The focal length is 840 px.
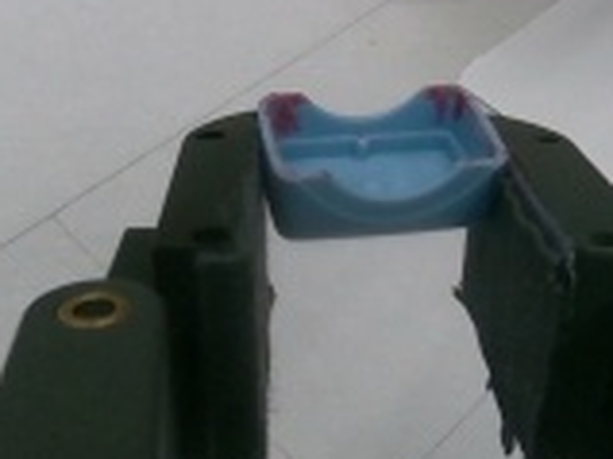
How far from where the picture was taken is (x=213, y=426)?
0.271 feet

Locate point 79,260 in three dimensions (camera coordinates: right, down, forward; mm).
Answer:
(-47, 7, 173)

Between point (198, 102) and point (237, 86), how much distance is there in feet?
0.036

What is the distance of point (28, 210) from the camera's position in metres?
0.179

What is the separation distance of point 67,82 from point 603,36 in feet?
0.461

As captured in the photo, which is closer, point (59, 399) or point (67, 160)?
point (59, 399)

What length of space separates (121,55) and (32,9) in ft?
0.094

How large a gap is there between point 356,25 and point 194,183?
0.460 ft

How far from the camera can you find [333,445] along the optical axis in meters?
0.153

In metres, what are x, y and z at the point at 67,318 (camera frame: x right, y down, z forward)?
(-0.021, 0.008, 0.074)

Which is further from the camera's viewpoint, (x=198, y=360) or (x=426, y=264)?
(x=426, y=264)

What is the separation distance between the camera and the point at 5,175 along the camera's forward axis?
184mm

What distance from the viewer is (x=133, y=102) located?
20.0 cm

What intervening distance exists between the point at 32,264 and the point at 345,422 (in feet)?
0.234

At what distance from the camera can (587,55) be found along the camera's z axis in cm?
22.1

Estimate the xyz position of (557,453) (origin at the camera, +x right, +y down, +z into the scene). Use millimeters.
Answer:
(26, 24, 87)

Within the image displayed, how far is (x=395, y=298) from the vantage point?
0.569ft

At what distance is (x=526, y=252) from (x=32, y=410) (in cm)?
5.2

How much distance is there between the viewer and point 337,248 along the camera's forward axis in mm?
180

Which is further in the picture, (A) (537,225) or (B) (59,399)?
(A) (537,225)

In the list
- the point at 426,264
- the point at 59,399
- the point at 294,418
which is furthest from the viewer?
the point at 426,264

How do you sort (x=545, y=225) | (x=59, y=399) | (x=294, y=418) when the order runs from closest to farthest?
1. (x=59, y=399)
2. (x=545, y=225)
3. (x=294, y=418)

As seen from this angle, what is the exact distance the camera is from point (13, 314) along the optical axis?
16.4cm
